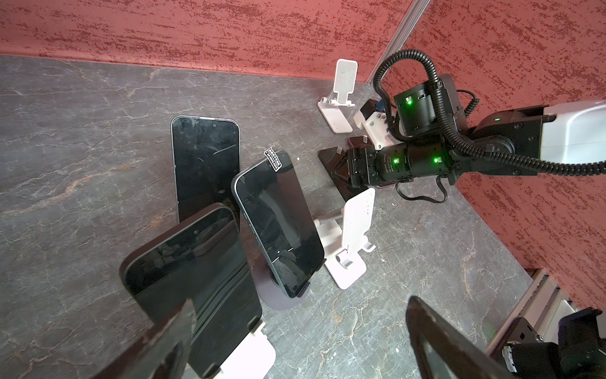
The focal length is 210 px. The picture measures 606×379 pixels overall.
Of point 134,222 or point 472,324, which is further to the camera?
point 472,324

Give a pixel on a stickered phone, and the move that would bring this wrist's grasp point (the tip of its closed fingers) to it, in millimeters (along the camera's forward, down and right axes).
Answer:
(278, 226), offset (126, -14, -22)

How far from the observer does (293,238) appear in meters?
0.236

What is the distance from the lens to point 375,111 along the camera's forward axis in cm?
38.9

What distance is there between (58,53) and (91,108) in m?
0.165

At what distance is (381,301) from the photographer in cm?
34.4

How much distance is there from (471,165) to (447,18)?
602 millimetres

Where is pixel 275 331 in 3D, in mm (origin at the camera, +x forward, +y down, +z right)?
(274, 172, -33)

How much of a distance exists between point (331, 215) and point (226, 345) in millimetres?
209

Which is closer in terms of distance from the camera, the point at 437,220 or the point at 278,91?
the point at 437,220

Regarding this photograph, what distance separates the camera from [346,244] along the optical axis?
0.301m

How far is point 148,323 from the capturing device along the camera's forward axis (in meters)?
0.235

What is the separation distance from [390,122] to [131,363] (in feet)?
1.129

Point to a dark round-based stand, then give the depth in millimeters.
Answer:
[278, 303], 291 millimeters

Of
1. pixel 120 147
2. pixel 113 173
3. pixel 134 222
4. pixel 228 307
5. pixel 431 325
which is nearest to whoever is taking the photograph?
pixel 431 325

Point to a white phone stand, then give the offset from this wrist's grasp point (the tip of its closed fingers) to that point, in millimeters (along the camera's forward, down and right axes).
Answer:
[253, 357], offset (155, 134, -55)

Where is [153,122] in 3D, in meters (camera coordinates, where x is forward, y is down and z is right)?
(0.382, -0.109, -0.264)

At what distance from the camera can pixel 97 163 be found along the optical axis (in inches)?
12.22

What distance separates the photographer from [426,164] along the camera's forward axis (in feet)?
0.973

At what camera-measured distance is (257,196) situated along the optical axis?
20.1 centimetres
